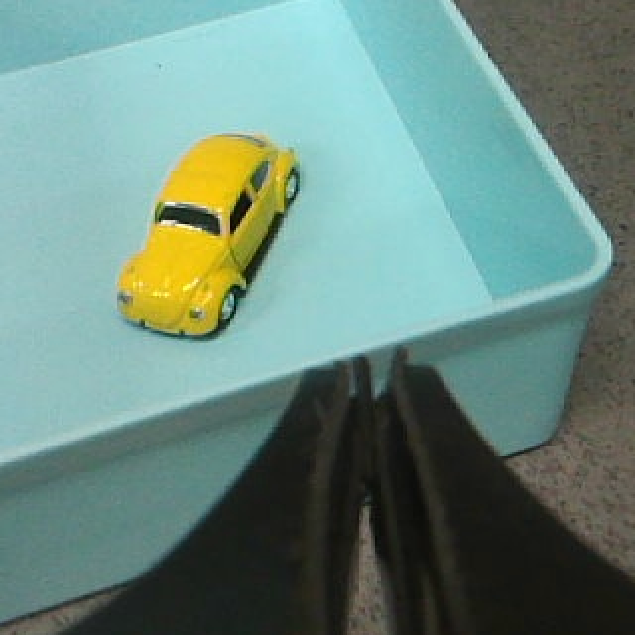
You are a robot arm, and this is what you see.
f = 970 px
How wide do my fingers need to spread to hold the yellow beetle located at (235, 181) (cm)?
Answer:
The yellow beetle located at (235, 181): about 4 cm.
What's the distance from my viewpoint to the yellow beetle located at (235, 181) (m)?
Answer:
That's 0.39 m.
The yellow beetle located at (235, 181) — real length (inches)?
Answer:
around 4 in
